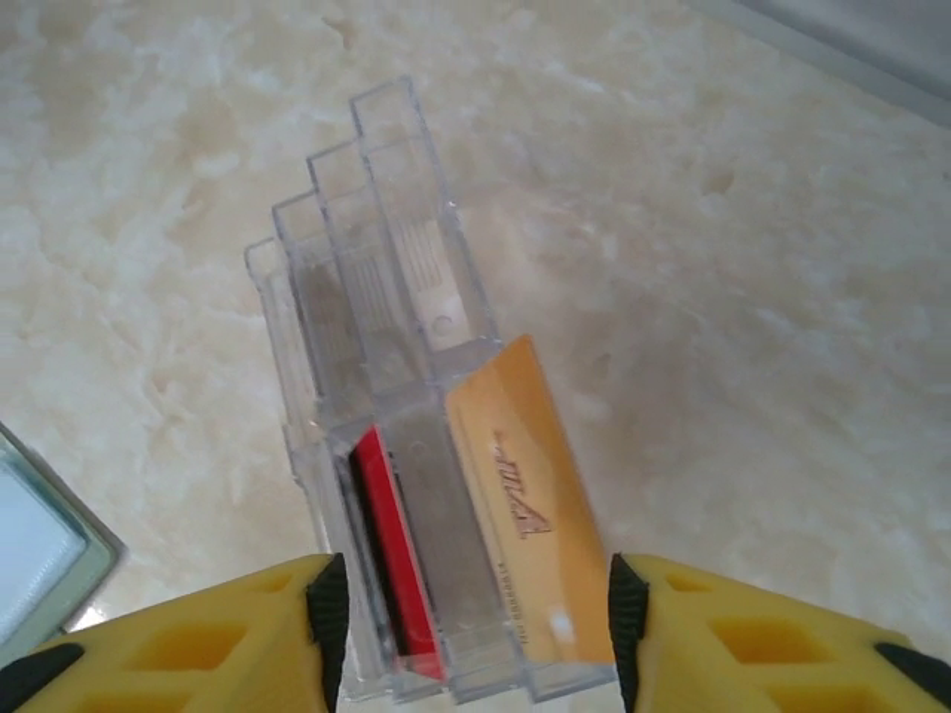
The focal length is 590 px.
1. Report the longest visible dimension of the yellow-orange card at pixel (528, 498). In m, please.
The real-world length of the yellow-orange card at pixel (528, 498) comes to approximately 0.088m.
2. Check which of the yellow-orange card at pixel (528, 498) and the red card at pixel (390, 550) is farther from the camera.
Of the pair the yellow-orange card at pixel (528, 498) and the red card at pixel (390, 550), the one farther out is the red card.
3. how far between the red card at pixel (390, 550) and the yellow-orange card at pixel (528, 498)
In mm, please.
The segment joining the red card at pixel (390, 550) and the yellow-orange card at pixel (528, 498) has a length of 58mm.
